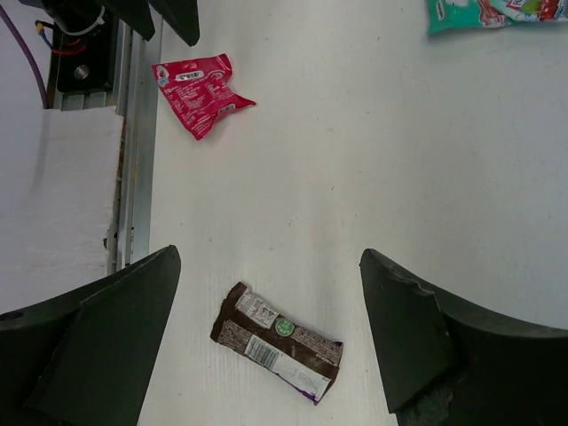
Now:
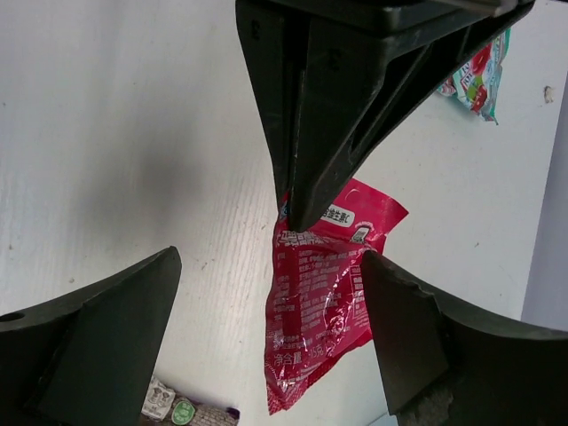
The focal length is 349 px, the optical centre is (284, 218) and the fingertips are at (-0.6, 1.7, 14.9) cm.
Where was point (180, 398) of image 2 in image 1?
[283, 317]
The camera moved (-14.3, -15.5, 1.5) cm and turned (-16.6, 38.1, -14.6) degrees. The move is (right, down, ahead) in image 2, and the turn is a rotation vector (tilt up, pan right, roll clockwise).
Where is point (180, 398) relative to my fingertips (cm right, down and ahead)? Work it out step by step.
Same point in image 1: (283, 317)
Lens distortion: small
Without the rotation = (283, 317) rotated by (16.6, -38.1, 14.6) degrees = (-4, 183)
Parallax in y = 183 - 398 = -215 px
Pixels from centre = 183 - 218 = -35 px
Depth = (focal length * move down - pixels from centre * move ahead) / parallax = (349 * (-15.5) - (-35) * 1.5) / (-215) = (-5409.5 - (-52.5)) / (-215) = -5357 / (-215) = 24.9 cm
Right of the camera ≈ -7.5 cm
Down from the camera ≈ 13.0 cm
Offset = (right, down, depth) - fingertips = (-7.5, 13.0, 24.9) - (-0.6, 1.7, 14.9) = (-6.9, 11.3, 10.0) cm
Between the fingers? no
